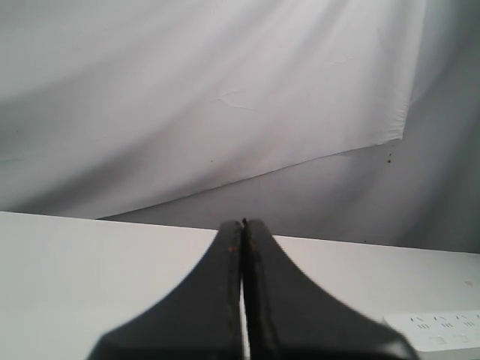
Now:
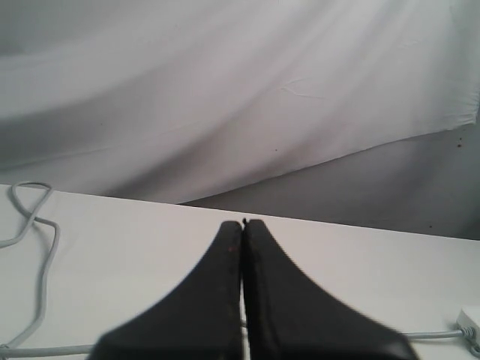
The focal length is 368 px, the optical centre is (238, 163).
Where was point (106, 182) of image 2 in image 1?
[19, 195]
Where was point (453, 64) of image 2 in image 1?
[381, 83]
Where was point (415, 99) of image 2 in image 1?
[346, 114]
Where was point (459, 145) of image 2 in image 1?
[389, 161]
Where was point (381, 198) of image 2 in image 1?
[315, 210]
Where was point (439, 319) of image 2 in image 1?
hidden
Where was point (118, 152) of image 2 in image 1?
[34, 162]
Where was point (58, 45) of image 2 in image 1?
out of view
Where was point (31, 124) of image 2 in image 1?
out of view
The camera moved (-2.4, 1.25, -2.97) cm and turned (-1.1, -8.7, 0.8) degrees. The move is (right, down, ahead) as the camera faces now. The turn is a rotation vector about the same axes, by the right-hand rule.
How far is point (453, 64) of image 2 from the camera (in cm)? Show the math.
Same point in image 1: (381, 83)
Lens distortion: small
Without the rotation = (381, 83) rotated by (1.1, 8.7, -0.8) degrees = (449, 67)
Parallax in x = 449 − 453 = -4 px, too small to triangulate
Depth ≈ 94.8 cm
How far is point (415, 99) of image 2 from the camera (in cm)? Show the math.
Same point in image 1: (346, 114)
Lens distortion: small
Without the rotation = (346, 114) rotated by (1.1, 8.7, -0.8) degrees = (410, 102)
Parallax in x = 410 − 415 = -5 px, too small to triangulate
Depth ≈ 97.2 cm
